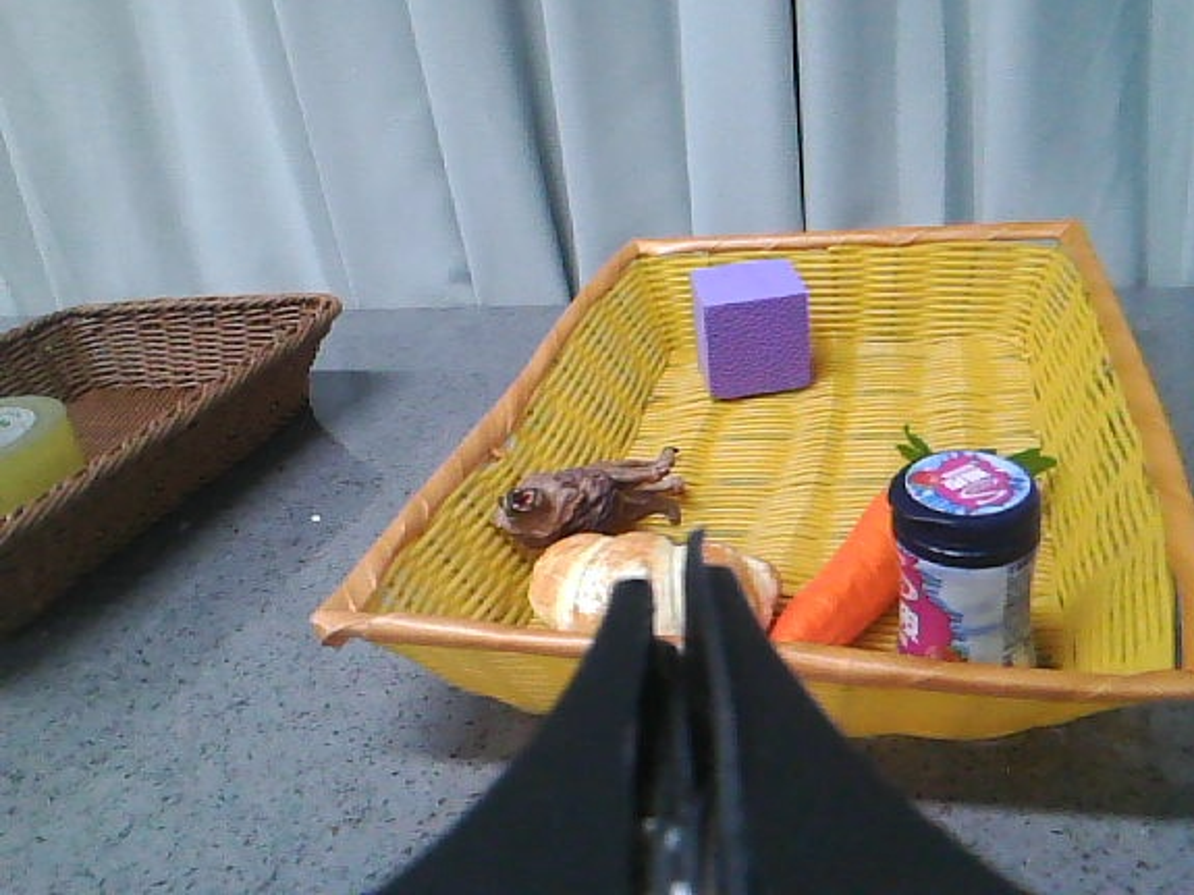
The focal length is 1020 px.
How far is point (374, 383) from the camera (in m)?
0.725
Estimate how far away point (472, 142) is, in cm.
79.4
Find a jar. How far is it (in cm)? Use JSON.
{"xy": [960, 553], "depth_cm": 32.9}
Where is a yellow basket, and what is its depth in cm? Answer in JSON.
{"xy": [995, 675], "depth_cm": 29.6}
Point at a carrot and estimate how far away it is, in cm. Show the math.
Pixel: (854, 576)
Endpoints: (827, 563), (888, 614)
Apparent size = sqrt((888 - 827)^2 + (614 - 563)^2) = 80 px
Real size: about 2.9 cm
Depth = focal length * real size / apparent size = 1020 * 2.9 / 80 = 37.0 cm
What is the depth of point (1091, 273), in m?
0.543
